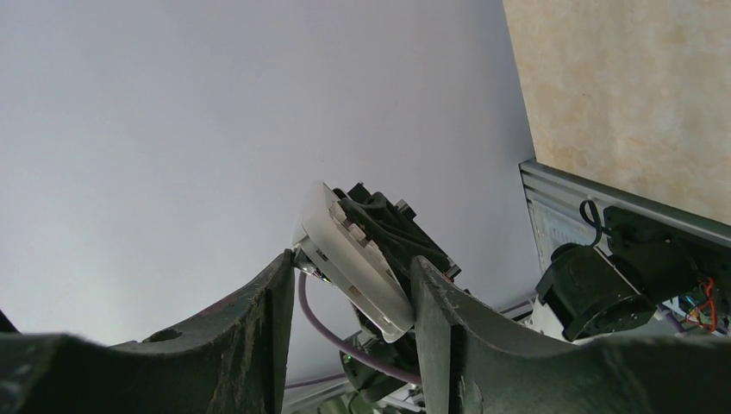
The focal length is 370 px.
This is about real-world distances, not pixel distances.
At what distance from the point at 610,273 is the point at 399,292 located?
321mm

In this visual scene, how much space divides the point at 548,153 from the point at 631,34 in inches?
9.12

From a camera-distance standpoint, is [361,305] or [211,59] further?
[211,59]

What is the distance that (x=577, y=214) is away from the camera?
547mm

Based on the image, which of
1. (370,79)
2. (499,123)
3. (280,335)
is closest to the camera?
(280,335)

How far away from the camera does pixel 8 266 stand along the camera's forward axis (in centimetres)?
59.0

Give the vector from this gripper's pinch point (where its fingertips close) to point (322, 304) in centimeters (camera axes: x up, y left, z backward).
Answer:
(-15.5, 7.6, -54.6)

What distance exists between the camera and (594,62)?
407 millimetres

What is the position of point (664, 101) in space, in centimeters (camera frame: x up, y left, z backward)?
(10.1, -28.0, -34.6)

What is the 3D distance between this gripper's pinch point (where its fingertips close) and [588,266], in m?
0.314

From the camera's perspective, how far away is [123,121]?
1.804 ft

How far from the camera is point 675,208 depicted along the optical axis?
1.247 ft

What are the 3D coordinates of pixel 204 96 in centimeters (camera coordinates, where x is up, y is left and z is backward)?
(17.0, 24.2, -55.7)

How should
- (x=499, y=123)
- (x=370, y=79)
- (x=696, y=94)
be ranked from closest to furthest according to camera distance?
(x=696, y=94) → (x=370, y=79) → (x=499, y=123)

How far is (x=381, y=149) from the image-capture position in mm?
623

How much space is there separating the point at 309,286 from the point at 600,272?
18.47 inches

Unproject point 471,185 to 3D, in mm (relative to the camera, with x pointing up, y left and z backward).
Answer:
(44, -189, -668)

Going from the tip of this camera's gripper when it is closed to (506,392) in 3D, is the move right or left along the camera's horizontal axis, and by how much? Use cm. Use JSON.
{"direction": "right", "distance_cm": 2.4}

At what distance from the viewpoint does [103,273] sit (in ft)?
2.027

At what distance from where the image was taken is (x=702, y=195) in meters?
0.346

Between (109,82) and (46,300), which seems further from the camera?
(46,300)

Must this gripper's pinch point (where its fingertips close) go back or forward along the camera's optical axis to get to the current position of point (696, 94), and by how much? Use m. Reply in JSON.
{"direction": "forward", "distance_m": 0.165}

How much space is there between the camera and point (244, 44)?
0.544 m

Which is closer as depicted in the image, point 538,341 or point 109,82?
point 538,341

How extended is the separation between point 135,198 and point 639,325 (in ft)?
2.252

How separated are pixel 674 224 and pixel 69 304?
0.869m

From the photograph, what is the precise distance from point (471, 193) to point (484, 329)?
621mm
